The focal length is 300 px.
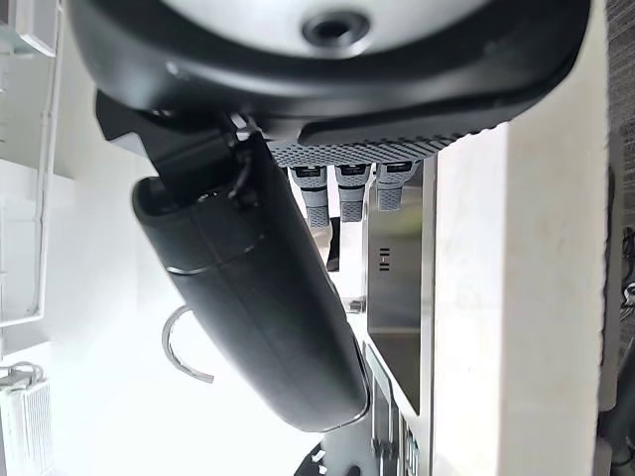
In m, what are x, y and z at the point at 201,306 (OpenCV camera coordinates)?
(-0.025, 0.012, 0.063)

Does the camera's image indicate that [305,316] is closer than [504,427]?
Yes

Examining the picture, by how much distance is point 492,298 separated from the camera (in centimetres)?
18.3

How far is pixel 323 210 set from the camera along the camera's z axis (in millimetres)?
175

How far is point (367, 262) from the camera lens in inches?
22.01

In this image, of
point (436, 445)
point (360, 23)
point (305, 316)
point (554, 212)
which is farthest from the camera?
point (436, 445)

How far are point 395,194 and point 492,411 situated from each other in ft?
0.469

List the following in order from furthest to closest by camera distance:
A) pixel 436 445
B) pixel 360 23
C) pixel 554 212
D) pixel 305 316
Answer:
pixel 436 445
pixel 554 212
pixel 305 316
pixel 360 23

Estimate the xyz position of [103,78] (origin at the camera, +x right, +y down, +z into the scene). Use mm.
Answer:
(-35, -27, 48)

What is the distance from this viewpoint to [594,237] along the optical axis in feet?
0.561

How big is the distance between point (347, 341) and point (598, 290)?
17.9 centimetres

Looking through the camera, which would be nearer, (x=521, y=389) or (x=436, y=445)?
(x=521, y=389)

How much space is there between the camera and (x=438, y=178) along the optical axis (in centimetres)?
26.0

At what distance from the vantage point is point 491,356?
18.3cm

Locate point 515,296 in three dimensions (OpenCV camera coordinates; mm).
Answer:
(114, 28, 173)

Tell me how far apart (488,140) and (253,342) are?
196 millimetres

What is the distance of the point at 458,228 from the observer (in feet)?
0.737

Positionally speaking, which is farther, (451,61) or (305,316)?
(305,316)

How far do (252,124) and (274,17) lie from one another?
1.9 cm

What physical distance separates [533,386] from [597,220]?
102mm

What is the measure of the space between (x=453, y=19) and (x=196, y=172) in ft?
0.148

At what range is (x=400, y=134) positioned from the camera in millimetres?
61

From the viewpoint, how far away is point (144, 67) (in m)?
0.045
